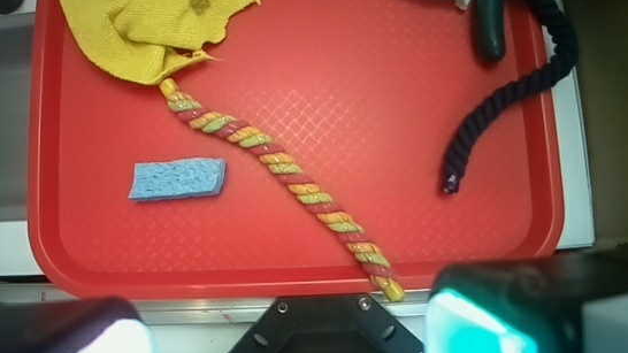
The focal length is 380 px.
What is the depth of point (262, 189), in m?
0.28
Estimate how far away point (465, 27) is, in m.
0.30
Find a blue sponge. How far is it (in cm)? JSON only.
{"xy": [178, 179], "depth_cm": 27.1}
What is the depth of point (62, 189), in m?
0.28
